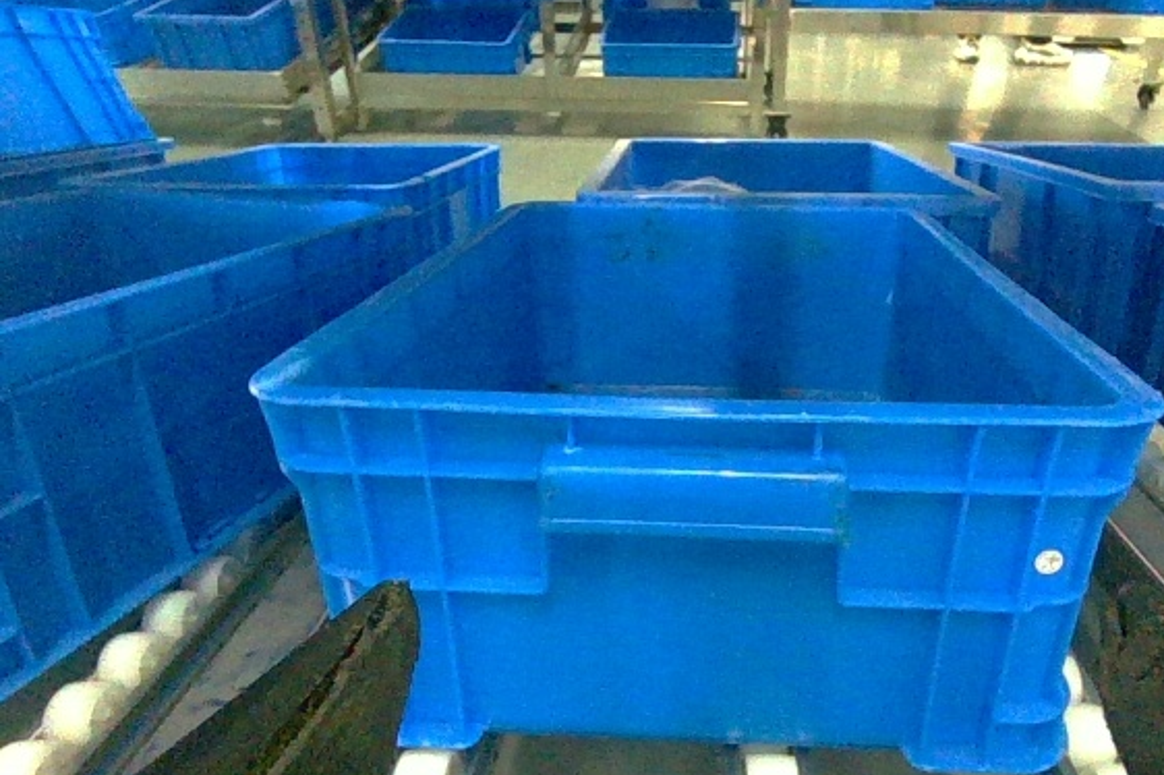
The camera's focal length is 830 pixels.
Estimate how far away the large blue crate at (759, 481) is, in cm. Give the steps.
Actual size ~ 29.2 cm
Edges: (283, 459), (1119, 498)
Apparent size = sqrt((1119 - 283)**2 + (498 - 459)**2) = 837 px
Depth = focal length * actual size / apparent size = 830 * 29.2 / 837 = 29.0 cm
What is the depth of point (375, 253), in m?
0.622
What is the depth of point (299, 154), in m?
1.056
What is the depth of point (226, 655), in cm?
36.9
